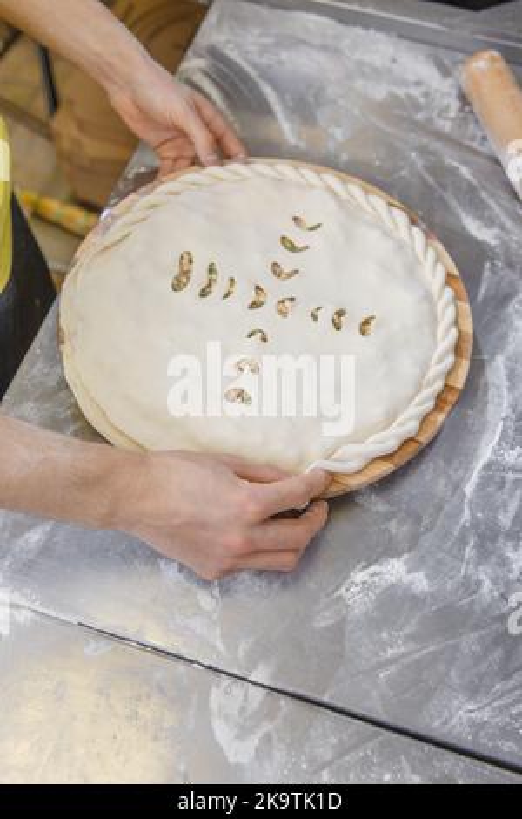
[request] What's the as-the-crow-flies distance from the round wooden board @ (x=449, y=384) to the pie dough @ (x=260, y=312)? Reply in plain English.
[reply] As the crow flies, the round wooden board @ (x=449, y=384) to the pie dough @ (x=260, y=312) is 18 cm.
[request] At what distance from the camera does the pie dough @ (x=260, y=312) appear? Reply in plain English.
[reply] Measured from the camera, the pie dough @ (x=260, y=312) is 118 cm away.
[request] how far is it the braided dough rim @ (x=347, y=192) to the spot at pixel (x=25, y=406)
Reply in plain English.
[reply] A straight line from the braided dough rim @ (x=347, y=192) to the spot at pixel (x=25, y=406) would be 36 cm long.
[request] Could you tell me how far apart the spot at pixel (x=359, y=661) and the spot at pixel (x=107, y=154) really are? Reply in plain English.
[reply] Measured in 3D, the distance from the spot at pixel (x=359, y=661) to the spot at pixel (x=107, y=154) is 96 cm.
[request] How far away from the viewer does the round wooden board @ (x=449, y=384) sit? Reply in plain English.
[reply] The distance from the camera to the round wooden board @ (x=449, y=384) is 116 cm.
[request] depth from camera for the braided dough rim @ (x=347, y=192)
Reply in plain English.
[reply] The braided dough rim @ (x=347, y=192) is at a depth of 125 cm.
